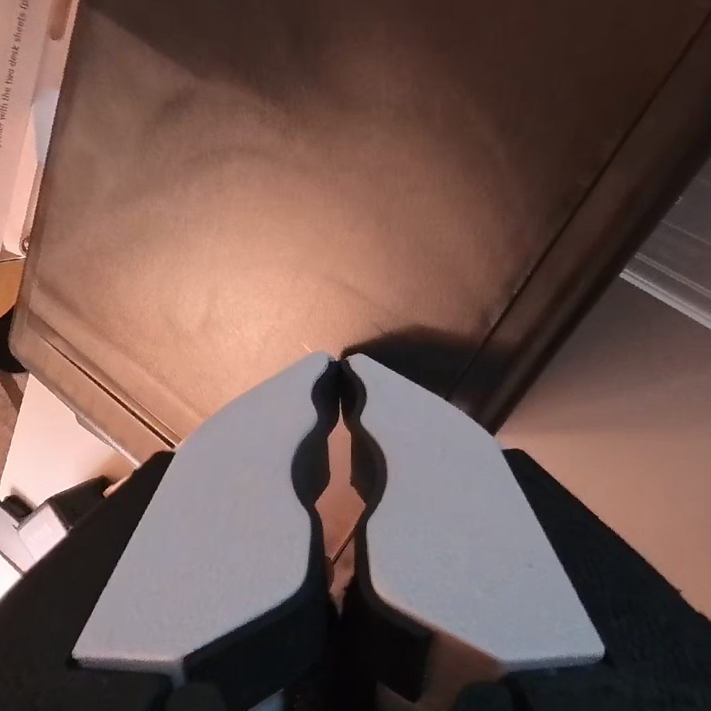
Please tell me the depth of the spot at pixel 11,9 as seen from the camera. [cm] 21.9 centimetres
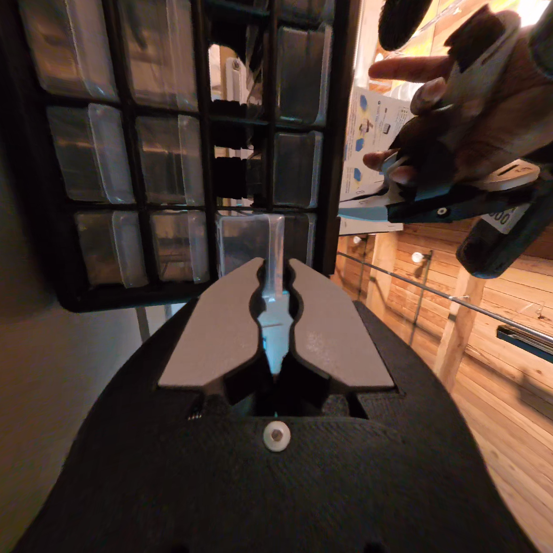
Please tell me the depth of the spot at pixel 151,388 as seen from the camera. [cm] 6.3 centimetres
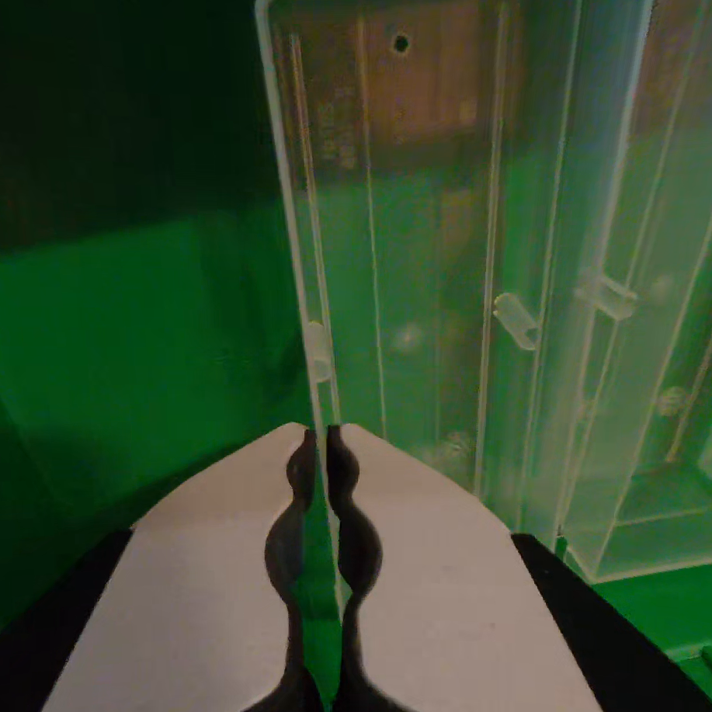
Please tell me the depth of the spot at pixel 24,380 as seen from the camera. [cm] 14.8 centimetres
